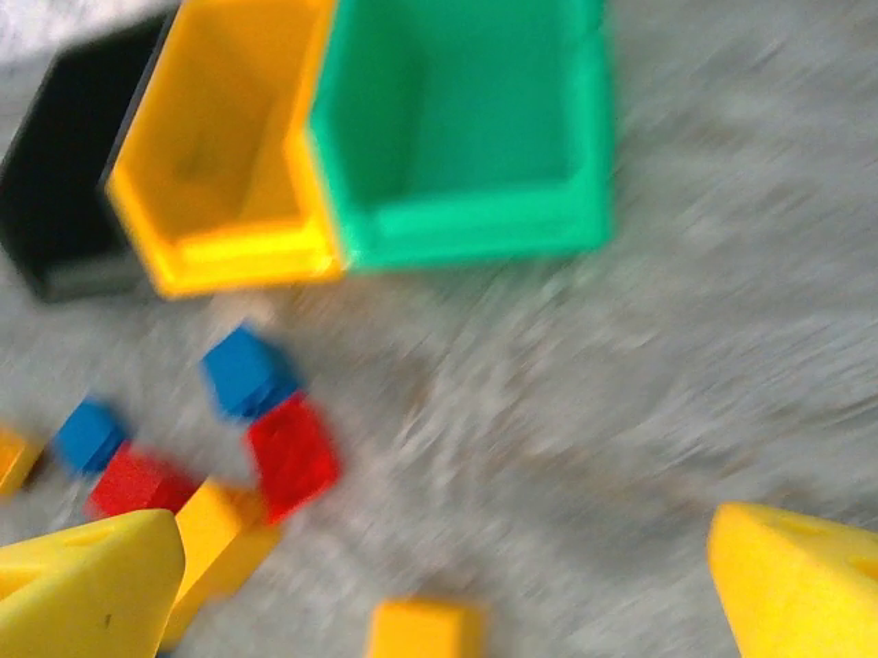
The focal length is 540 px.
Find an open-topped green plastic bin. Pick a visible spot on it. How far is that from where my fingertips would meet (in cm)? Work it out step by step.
Where the fingertips would meet: pixel (446, 532), depth ~ 9.3 cm
Open-topped green plastic bin: pixel (467, 233), depth ~ 23.1 cm
Ahead = object depth - fingertip depth = 23.1 - 9.3 = 13.8 cm
Right of the fingertips ~ 1.0 cm
Down from the fingertips ~ -7.7 cm
Straight-line distance = sqrt(ahead**2 + right**2 + down**2) = sqrt(13.8**2 + 1.0**2 + (-7.7)**2) = 15.8 cm
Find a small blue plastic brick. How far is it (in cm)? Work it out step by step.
Position in the image: (247, 370)
Edge pixels: (213, 397), (281, 350)
Size in the image = sqrt((281 - 213)**2 + (397 - 350)**2) = 83 px
Actual size ~ 3.9 cm
Depth = focal length * actual size / size in the image = 540 * 3.9 / 83 = 25.4 cm
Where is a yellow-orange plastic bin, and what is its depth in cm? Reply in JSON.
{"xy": [240, 254], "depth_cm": 27.6}
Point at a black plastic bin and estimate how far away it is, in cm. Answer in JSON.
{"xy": [69, 206], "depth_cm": 36.4}
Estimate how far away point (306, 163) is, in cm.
23.5
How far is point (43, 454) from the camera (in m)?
0.336
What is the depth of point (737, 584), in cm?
8.7
